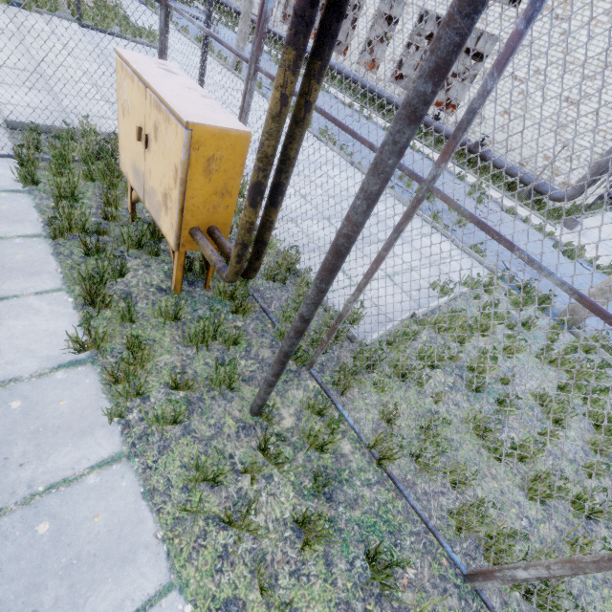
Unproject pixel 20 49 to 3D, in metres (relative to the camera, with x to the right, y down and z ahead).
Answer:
(-6.95, -6.25, 7.45)

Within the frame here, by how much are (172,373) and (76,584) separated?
1.61 m

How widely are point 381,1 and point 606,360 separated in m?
34.2

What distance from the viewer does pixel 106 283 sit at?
354 cm

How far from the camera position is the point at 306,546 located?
8.23ft

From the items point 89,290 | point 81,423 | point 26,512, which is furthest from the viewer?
point 89,290

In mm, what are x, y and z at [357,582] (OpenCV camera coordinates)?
(411, 2226, 2461)

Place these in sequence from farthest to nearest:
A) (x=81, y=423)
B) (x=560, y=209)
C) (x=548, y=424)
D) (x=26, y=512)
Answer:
(x=560, y=209) > (x=548, y=424) > (x=81, y=423) > (x=26, y=512)

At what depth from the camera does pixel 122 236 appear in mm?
4012

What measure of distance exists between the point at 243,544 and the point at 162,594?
0.58 metres

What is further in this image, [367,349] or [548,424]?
[548,424]

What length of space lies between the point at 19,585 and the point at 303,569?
6.03 feet

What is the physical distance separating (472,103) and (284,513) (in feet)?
11.0

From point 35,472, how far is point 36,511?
0.87 feet

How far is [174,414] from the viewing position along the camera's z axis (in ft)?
9.38

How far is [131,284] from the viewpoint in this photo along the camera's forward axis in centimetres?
373

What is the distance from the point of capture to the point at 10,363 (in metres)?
2.66

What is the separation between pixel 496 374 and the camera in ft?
16.9

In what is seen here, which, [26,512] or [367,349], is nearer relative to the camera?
[26,512]

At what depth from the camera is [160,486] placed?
2.44m

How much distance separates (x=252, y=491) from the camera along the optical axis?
8.68ft

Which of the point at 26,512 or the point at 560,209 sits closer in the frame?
the point at 26,512

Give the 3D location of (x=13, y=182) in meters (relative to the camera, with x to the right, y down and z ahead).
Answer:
(-4.04, -1.71, 4.23)
